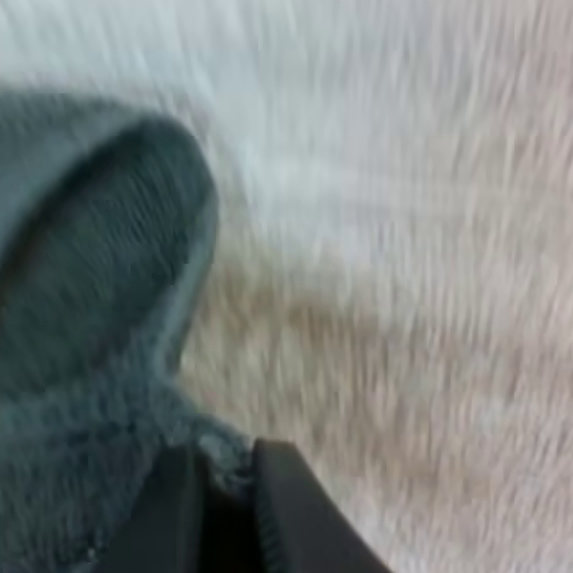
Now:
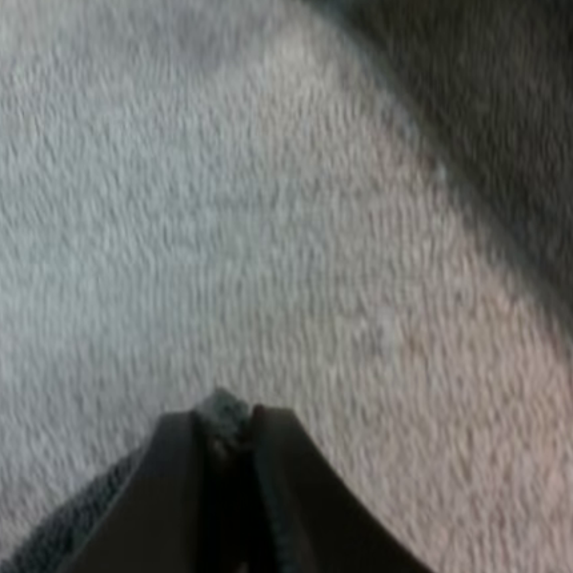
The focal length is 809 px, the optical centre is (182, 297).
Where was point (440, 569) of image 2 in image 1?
out of view
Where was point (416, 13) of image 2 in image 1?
out of view
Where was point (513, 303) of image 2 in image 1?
out of view
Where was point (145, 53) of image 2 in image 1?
out of view
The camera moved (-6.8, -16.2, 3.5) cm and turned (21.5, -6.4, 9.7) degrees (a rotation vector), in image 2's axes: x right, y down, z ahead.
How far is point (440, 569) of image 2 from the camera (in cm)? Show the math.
Same point in image 1: out of view, so can't triangulate
Depth ≈ 18.5 cm
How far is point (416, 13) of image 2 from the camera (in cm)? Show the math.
Same point in image 1: out of view, so can't triangulate
Depth ≈ 20.2 cm
